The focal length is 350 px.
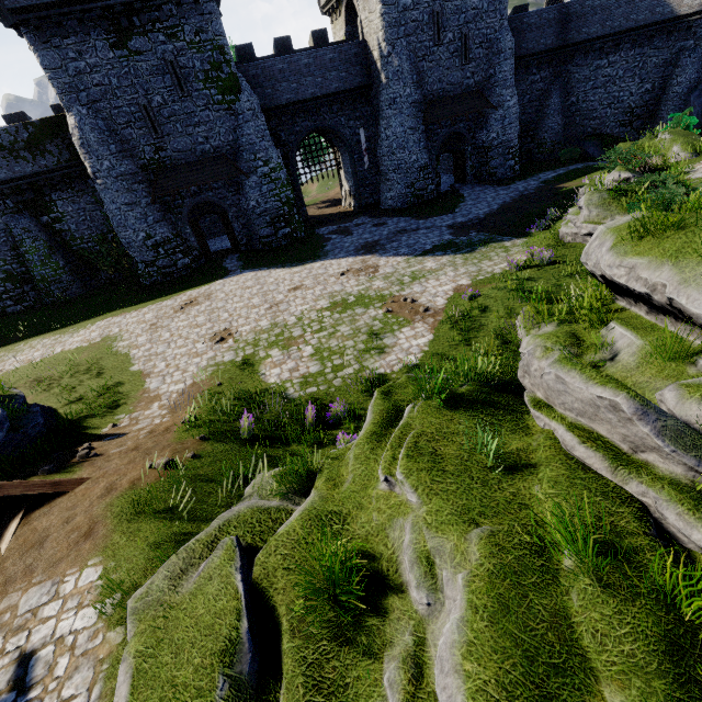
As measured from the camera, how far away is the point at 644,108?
27406 millimetres

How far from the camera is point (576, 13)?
2658cm

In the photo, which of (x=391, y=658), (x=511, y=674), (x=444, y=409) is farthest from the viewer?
(x=444, y=409)

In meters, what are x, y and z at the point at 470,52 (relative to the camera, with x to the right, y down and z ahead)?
(8.58, -21.56, 25.31)

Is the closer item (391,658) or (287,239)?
(391,658)

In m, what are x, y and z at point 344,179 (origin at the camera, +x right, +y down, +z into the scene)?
(-0.55, -15.79, 32.28)

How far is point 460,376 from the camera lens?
672cm

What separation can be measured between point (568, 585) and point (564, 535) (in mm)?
476

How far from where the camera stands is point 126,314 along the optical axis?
19.7 meters

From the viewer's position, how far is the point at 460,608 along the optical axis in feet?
10.8

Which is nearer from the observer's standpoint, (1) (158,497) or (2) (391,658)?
(2) (391,658)

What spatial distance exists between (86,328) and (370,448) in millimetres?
20180

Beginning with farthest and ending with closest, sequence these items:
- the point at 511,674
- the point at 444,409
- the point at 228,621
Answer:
the point at 444,409 > the point at 228,621 > the point at 511,674

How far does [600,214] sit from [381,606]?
14655 mm

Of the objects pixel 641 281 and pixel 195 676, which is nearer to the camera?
pixel 195 676

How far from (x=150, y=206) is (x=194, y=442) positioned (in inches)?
792

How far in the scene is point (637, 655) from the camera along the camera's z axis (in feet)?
9.29

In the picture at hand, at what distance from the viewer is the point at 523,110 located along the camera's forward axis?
30.6m

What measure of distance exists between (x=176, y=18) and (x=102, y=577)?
26.6m

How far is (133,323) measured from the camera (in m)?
18.4

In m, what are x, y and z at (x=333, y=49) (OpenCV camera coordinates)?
(-1.20, -21.22, 24.73)

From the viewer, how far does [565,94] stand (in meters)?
29.8

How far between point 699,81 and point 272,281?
33.1 m
